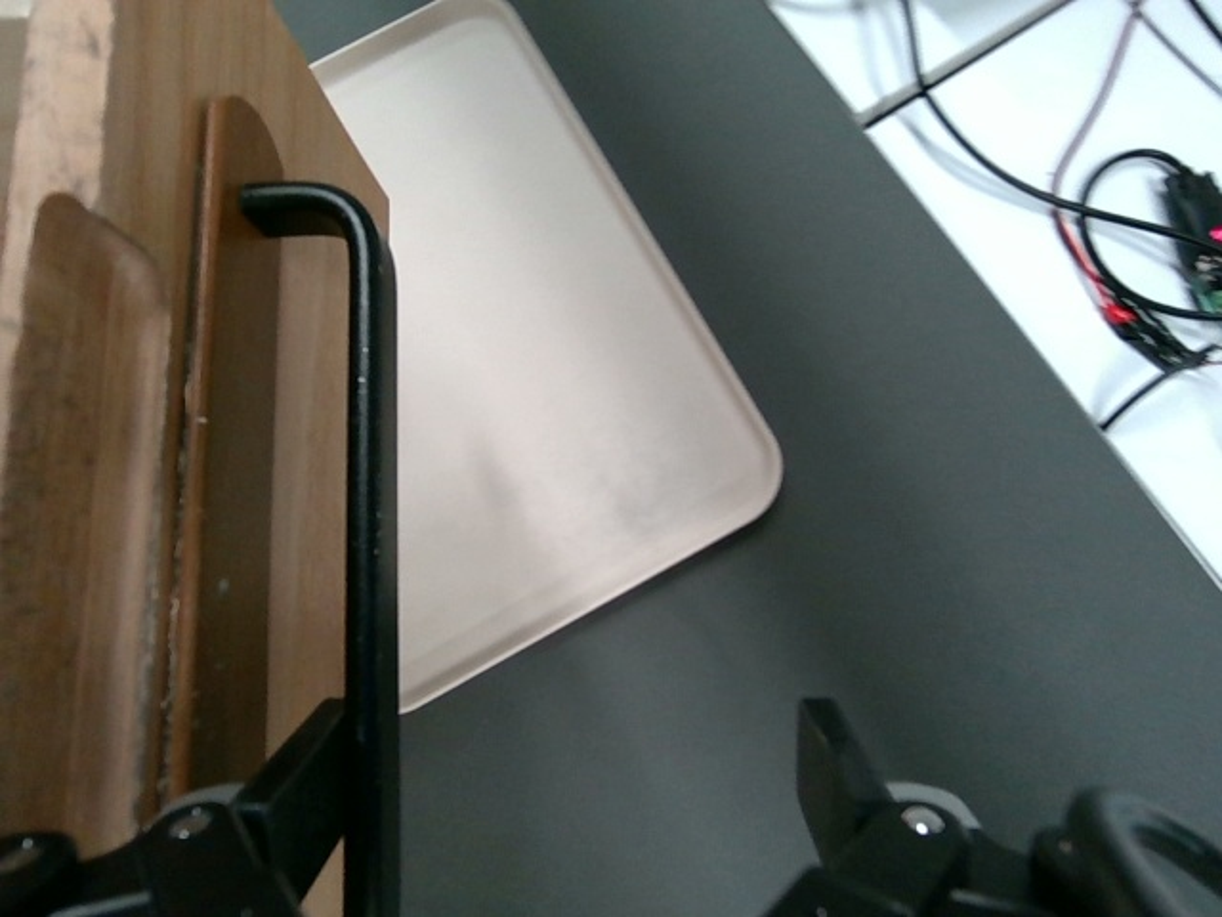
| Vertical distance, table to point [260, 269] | 25.2 cm. |
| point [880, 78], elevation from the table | 0.0 cm. |
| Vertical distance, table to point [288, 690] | 23.8 cm. |
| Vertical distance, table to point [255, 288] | 25.4 cm. |
